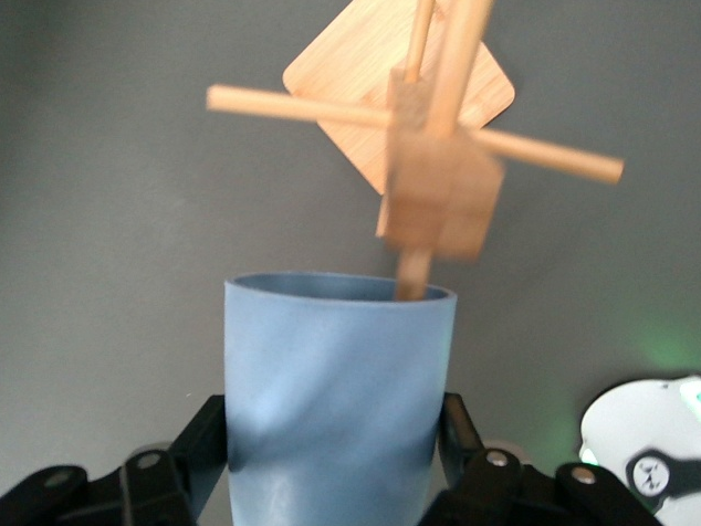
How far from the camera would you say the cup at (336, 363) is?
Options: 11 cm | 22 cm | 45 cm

11 cm

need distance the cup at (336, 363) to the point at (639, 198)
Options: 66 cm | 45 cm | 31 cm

45 cm

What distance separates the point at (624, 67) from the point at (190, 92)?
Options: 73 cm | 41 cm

41 cm

